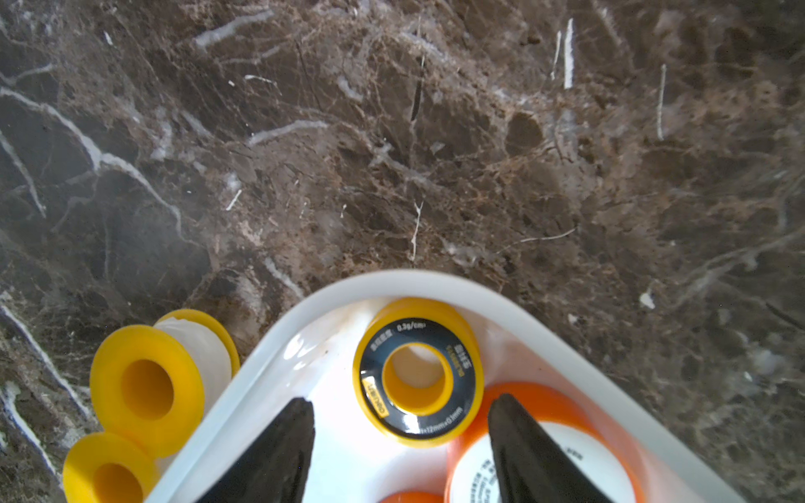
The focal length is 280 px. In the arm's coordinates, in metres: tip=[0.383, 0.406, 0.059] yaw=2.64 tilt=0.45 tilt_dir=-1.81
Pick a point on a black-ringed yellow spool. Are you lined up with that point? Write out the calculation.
Black-ringed yellow spool: at (423, 414)
Where the gripper would land: (412, 362)
Offset right in the image ≈ 0.006 m
Offset up in the image ≈ -0.014 m
Image right, in the arm's axes = (cos(yaw), sin(yaw)) = (cos(2.64), sin(2.64)) = (-0.877, 0.481)
Image up, in the arm's axes = (-sin(yaw), cos(yaw)) = (-0.481, -0.877)
Move = offset right × image right + offset up × image up = 0.006 × (-0.877, 0.481) + (-0.014) × (-0.481, -0.877) = (0.001, 0.015) m
Goal = tip + move = (0.383, 0.406) + (0.001, 0.015) = (0.384, 0.421) m
Distance to move = √(0.001² + 0.015²) = 0.015 m
Lined up (within 0.02 m)? 0.015 < 0.02, so yes
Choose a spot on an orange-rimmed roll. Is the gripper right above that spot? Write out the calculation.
Orange-rimmed roll: at (563, 420)
Where the gripper would land: (412, 362)
Offset right in the image ≈ 0.058 m
Offset up in the image ≈ -0.007 m
Image right, in the arm's axes = (cos(yaw), sin(yaw)) = (cos(2.64), sin(2.64)) = (-0.877, 0.481)
Image up, in the arm's axes = (-sin(yaw), cos(yaw)) = (-0.481, -0.877)
Move = offset right × image right + offset up × image up = 0.058 × (-0.877, 0.481) + (-0.007) × (-0.481, -0.877) = (-0.047, 0.034) m
Goal = tip + move = (0.383, 0.406) + (-0.047, 0.034) = (0.336, 0.440) m
Distance to move = √((-0.047)² + 0.034²) = 0.058 m
Lined up (within 0.02 m)? 0.058 ≥ 0.02, so no
